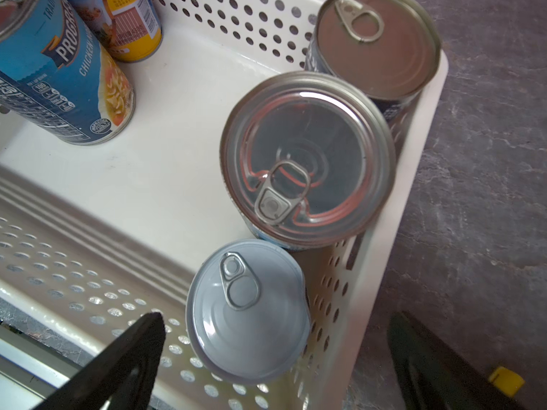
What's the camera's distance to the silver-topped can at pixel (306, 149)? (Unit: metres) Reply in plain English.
Estimated at 0.124 m.

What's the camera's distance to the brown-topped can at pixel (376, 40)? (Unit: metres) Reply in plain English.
Estimated at 0.142 m.

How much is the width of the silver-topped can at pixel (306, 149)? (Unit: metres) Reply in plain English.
The silver-topped can at pixel (306, 149): about 0.084 m.

